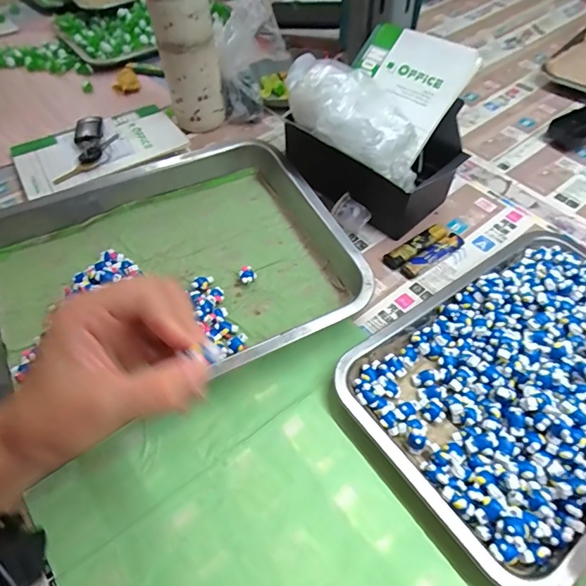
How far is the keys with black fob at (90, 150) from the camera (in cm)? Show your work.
Endpoints: (85, 117), (57, 184)
True size: about 9.1 cm
Size in pixels = sqrt((85 - 57)^2 + (184 - 117)^2) = 73 px
Focal length: about 440 px
Depth = focal length * true size / size in pixels = 440 * 9.1 / 73 = 54.8 cm
